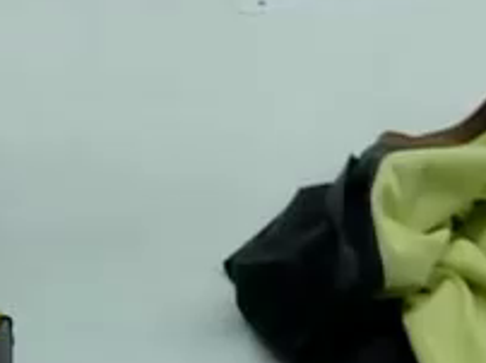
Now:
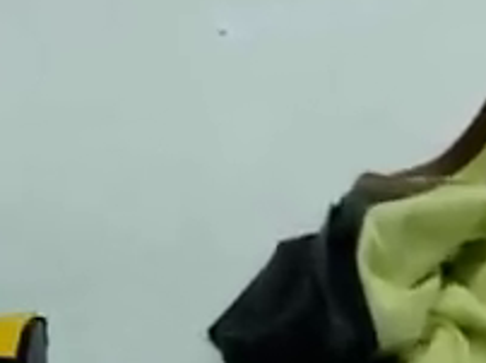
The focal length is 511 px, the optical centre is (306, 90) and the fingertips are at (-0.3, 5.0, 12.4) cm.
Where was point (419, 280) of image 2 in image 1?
[430, 228]
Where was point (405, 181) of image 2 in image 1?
[425, 141]
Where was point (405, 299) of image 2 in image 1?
[415, 242]
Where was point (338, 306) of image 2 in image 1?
[349, 247]
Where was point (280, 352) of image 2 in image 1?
[290, 286]
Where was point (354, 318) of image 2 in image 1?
[363, 258]
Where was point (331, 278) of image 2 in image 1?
[346, 221]
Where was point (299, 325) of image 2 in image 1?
[311, 263]
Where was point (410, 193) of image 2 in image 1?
[427, 146]
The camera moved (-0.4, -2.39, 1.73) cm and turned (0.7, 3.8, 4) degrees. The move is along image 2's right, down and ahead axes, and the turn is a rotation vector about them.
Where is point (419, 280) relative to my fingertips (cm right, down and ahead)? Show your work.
In image 1: (430, 228)
Lens distortion: too large to triangulate
Depth by eye ≈ 24.3 cm
Right of the camera ≈ 5.7 cm
Down from the camera ≈ 9.7 cm
From the fingertips = (right, down, depth) - fingertips = (5.7, 9.7, 24.3) - (-0.3, 5.0, 12.4) = (6.0, 4.7, 11.9) cm
If I closed now, would that point be between the fingertips? no
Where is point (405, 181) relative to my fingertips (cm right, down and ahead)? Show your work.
In image 1: (425, 141)
Lens distortion: small
Corrected for the turn = (425, 141) rotated by (-0.7, -3.8, -4) degrees = (393, 139)
Parallax in y = 139 - 181 = -42 px
Pixels from centre = 139 - 90 = 49 px
Depth = (focal length × move down - pixels from centre × move ahead) / parallax = (511 × (-2.39) - 49 × 1.73) / (-42) = (-1221.29 - 84.77) / (-42) = -1306.06 / (-42) = 31.1 cm
Right of the camera ≈ 6.1 cm
Down from the camera ≈ 5.7 cm
From the fingertips = (right, down, depth) - fingertips = (6.1, 5.7, 31.1) - (-0.3, 5.0, 12.4) = (6.4, 0.7, 18.7) cm
If I closed now, would that point be between the fingertips? no
